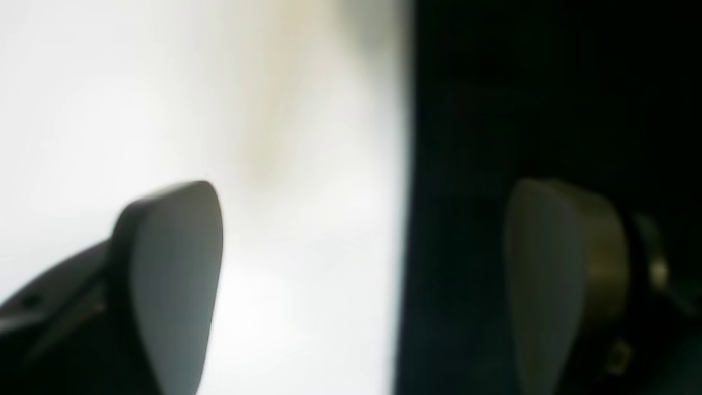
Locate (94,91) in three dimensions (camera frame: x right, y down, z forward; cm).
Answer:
(-7.1, -2.9, 15.9)

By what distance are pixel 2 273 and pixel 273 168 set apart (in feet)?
0.274

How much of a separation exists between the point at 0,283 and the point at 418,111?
0.125 metres

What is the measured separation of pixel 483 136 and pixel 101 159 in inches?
4.07

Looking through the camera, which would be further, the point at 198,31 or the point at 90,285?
the point at 198,31

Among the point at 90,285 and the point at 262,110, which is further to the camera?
the point at 262,110

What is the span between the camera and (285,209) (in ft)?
0.472

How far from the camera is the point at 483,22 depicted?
127 millimetres

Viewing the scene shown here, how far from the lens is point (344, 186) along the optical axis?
14.2 cm

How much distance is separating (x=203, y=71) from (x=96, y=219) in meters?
0.050

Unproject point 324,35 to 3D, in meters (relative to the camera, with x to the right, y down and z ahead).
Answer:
(-0.006, -0.042, 0.149)

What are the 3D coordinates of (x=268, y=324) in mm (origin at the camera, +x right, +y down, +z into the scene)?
(-21, 33, 141)

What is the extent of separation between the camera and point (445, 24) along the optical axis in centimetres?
13.2

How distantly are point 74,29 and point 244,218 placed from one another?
0.074 metres

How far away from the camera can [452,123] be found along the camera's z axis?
127 mm

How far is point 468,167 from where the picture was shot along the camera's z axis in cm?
12.4

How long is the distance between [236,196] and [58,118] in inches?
2.24

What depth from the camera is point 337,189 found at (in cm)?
14.2

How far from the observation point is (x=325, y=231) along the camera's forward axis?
0.463ft

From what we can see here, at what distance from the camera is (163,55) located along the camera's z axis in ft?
0.512

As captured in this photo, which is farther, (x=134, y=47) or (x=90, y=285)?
(x=134, y=47)
